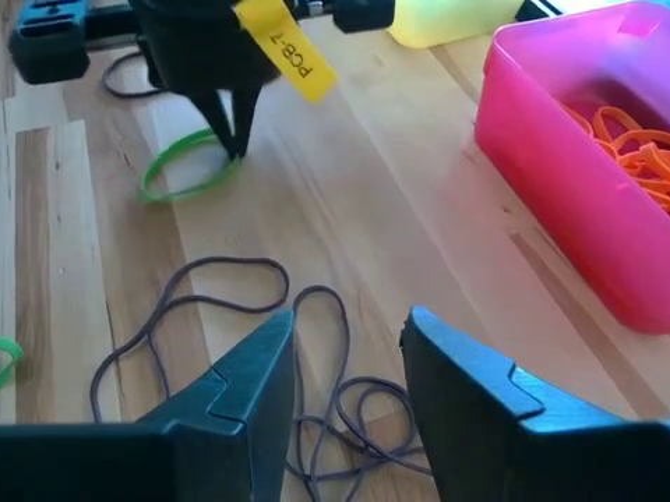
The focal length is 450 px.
The point at (49, 221) sits twenty-five centimetres from the camera.
The real-world distance between the point at (609, 268) and the point at (59, 169) is approximately thirty-two centimetres.
From where the picture was taken, the point at (59, 169) is about twenty-seven centimetres away.
The depth of the point at (609, 268) exceeds that of the point at (46, 45) by four centimetres.
